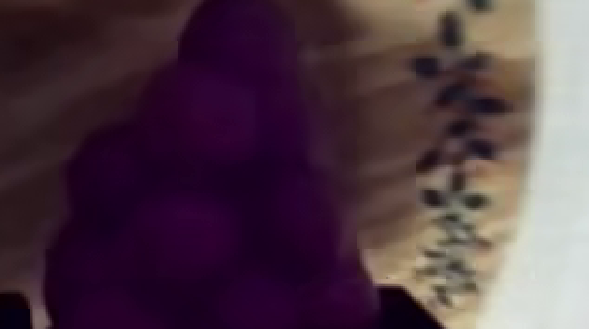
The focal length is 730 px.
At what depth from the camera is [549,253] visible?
0.658 feet

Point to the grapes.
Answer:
(207, 289)

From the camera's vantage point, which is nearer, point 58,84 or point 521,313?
point 58,84

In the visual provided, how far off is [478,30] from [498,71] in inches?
0.45

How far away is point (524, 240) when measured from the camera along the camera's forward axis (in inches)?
7.71

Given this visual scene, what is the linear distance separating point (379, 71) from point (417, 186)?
30 millimetres

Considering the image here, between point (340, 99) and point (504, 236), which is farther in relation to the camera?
point (504, 236)

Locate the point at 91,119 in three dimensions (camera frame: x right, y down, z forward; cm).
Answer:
(-4.3, -0.9, 14.8)

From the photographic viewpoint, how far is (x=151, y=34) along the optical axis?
0.14 metres

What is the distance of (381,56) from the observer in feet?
0.51

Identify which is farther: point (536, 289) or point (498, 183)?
point (536, 289)

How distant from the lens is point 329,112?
159 millimetres

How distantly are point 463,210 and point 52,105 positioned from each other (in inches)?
3.91

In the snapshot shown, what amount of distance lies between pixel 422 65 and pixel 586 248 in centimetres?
8.9

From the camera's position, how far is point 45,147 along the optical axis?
0.15 meters

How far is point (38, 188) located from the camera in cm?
15.1

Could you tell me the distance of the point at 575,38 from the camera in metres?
0.17

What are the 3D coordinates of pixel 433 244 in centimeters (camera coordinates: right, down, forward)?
(3.5, 2.0, 17.7)
